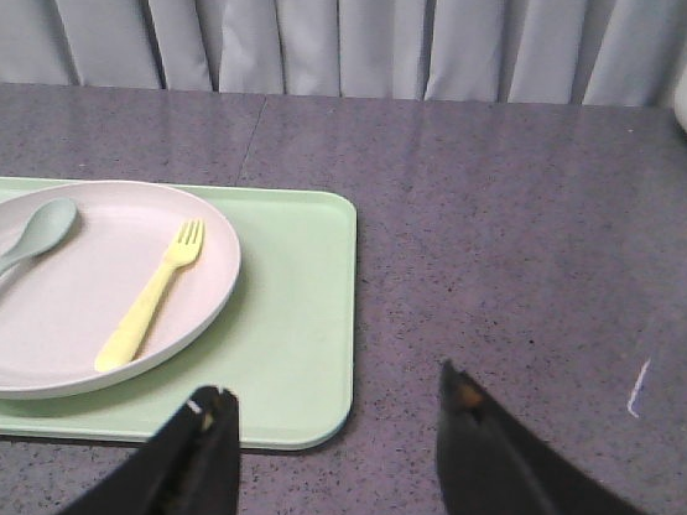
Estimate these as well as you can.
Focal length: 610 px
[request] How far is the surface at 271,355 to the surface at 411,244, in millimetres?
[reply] 166
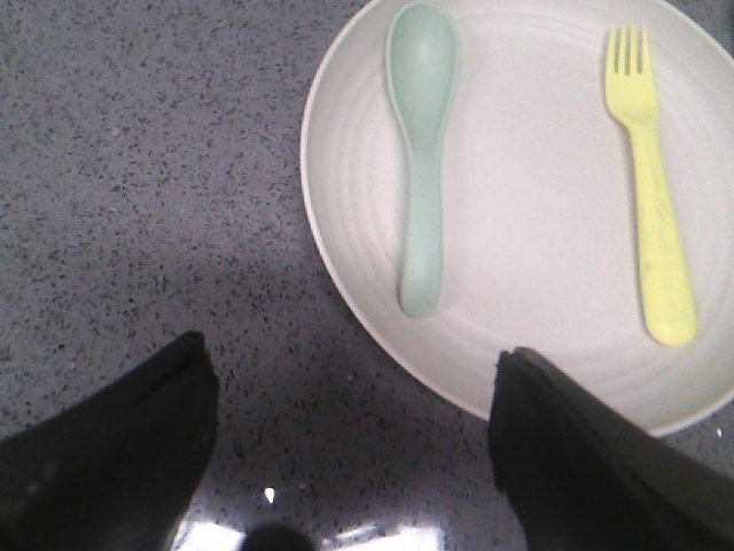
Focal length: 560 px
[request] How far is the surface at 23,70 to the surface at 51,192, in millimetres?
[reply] 66
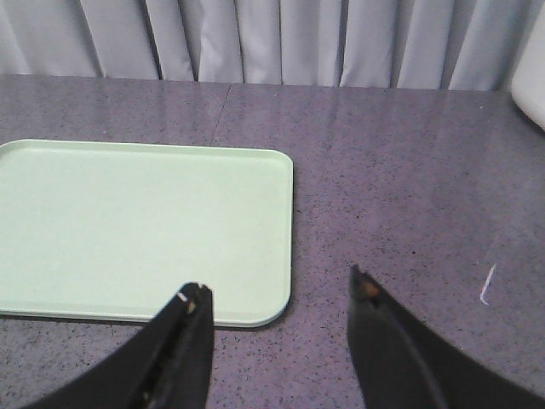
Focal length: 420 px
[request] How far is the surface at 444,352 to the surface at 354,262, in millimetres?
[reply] 328
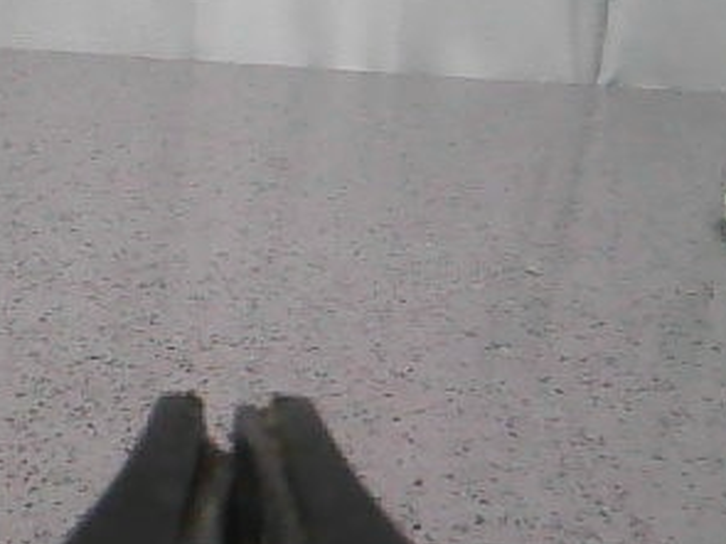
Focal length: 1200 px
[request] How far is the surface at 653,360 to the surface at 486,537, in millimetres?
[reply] 125
